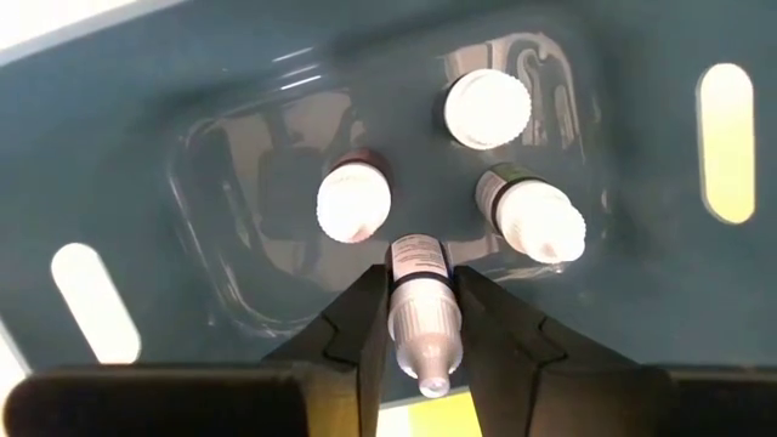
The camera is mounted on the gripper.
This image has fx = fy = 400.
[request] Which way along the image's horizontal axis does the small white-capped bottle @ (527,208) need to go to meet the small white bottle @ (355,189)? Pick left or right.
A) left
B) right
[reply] A) left
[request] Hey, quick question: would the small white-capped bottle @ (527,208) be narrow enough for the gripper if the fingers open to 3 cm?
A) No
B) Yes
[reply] B) Yes
